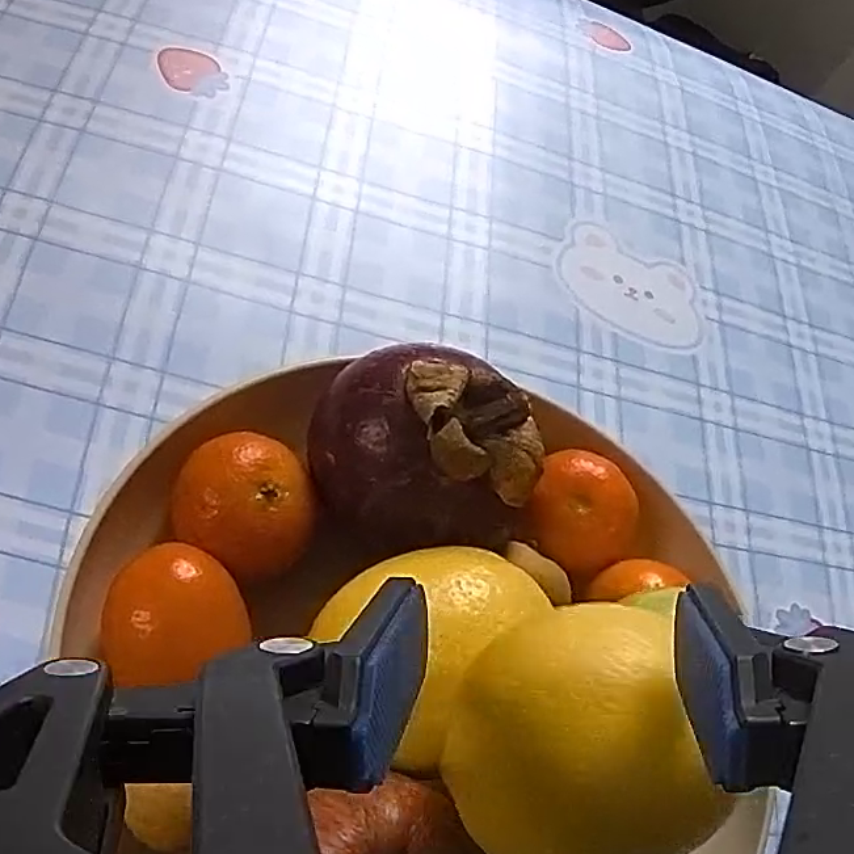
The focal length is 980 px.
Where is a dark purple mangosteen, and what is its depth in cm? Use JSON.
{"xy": [412, 453], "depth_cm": 23.1}
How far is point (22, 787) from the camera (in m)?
0.068
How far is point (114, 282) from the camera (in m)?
0.279
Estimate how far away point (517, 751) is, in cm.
15.2
